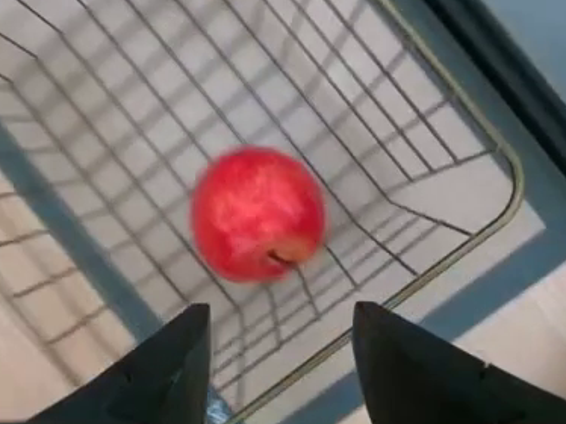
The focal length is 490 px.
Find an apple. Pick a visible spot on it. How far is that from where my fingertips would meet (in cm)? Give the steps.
Where the fingertips would meet: at (280, 321), depth ≈ 10.9 cm
Apple: at (259, 214), depth ≈ 27.0 cm
Ahead = object depth - fingertip depth = 27.0 - 10.9 = 16.1 cm
Right of the fingertips ≈ 0.4 cm
Down from the fingertips ≈ -3.1 cm
Distance = √(ahead² + right² + down²) = √(16.1² + 0.4² + (-3.1)²) = 16.4 cm
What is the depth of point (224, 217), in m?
0.278
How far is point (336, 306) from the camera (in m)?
0.339
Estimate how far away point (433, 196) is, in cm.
32.5
